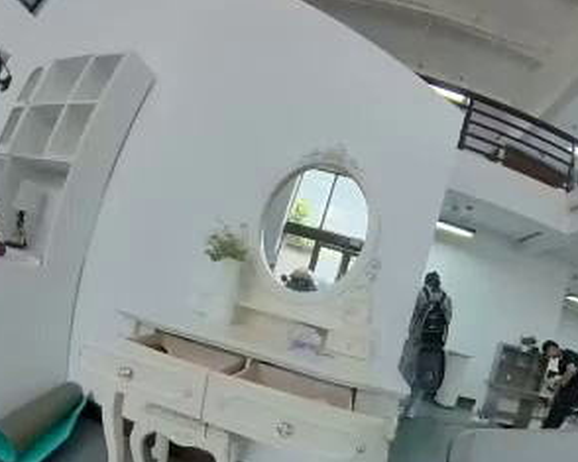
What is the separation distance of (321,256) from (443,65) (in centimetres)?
477.6

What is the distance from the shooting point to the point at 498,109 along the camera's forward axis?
9.725ft

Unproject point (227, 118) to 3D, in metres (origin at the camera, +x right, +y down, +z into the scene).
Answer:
(-0.319, -0.565, 1.577)

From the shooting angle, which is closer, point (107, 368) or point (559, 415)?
point (107, 368)

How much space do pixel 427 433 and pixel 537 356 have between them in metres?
2.317

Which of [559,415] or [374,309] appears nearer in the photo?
[374,309]

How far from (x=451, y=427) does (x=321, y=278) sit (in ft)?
8.552

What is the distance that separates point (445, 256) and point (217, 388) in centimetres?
376.2

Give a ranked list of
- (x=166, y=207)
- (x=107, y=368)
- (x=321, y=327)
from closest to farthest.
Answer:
(x=107, y=368)
(x=321, y=327)
(x=166, y=207)

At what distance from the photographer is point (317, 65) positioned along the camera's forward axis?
1554mm

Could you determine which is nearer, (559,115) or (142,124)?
(142,124)

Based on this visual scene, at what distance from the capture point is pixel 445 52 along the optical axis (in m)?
4.357

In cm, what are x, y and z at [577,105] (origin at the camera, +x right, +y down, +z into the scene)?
(407.0, -230.3, 322.0)

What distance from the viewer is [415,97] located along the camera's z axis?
1402mm

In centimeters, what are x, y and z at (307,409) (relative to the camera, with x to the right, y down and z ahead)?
(2.2, 36.3, 53.9)

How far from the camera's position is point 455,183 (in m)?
2.728

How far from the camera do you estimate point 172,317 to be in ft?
3.239

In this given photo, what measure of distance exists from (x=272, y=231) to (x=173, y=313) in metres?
0.539

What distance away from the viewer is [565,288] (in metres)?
3.170

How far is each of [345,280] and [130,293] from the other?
41.77 inches

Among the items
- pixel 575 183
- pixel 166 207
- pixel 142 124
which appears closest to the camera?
pixel 166 207

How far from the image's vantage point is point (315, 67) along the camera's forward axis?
1.552 m

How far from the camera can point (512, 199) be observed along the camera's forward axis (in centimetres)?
257.1
